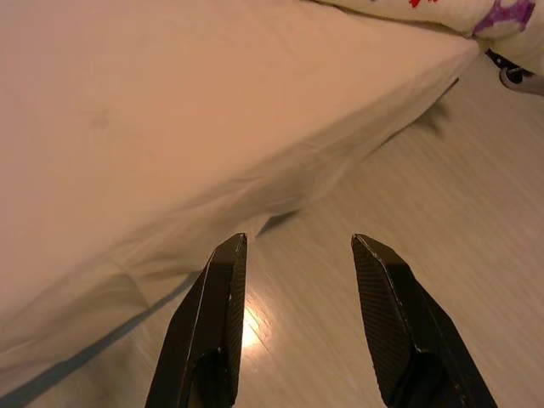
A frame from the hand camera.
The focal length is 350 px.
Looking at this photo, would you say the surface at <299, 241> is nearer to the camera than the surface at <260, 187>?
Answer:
No
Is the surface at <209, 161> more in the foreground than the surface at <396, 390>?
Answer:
No
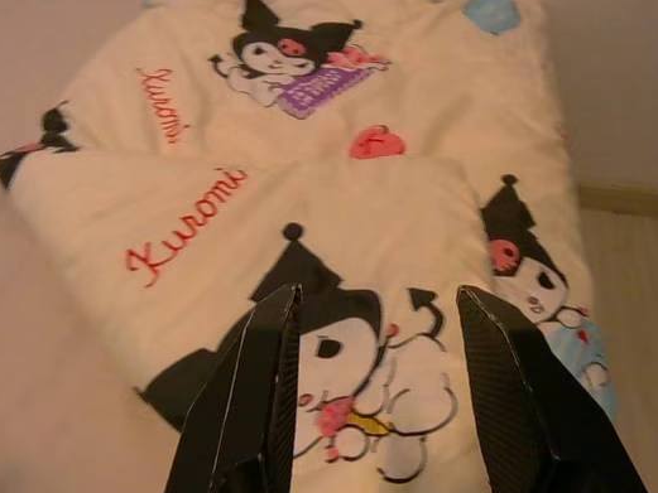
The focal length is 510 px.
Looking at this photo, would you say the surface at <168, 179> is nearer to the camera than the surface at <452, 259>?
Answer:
No
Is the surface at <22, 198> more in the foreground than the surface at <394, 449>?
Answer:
No
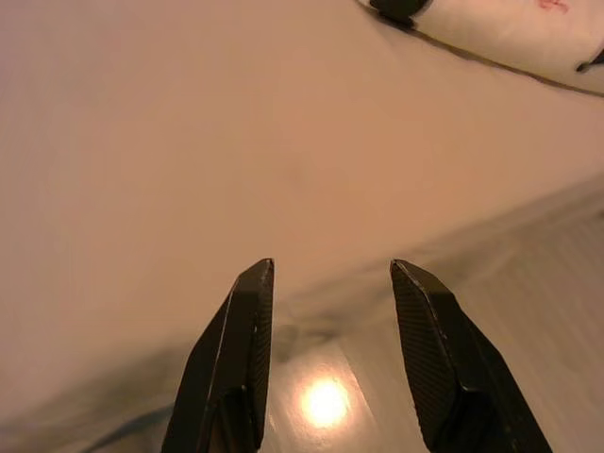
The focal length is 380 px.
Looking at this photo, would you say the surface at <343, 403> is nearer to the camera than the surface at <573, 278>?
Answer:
Yes
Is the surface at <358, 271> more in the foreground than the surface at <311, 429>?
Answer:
Yes
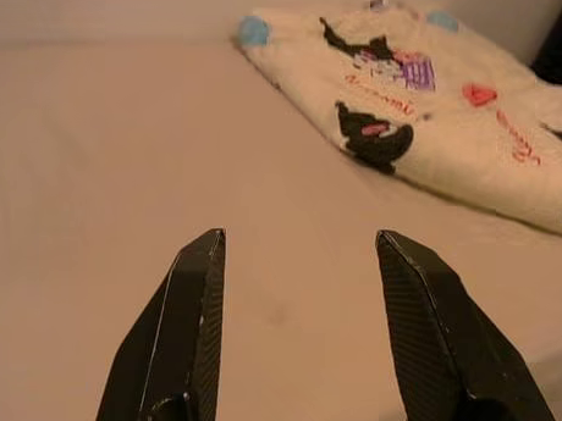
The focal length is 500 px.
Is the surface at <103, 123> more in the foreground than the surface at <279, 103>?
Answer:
Yes
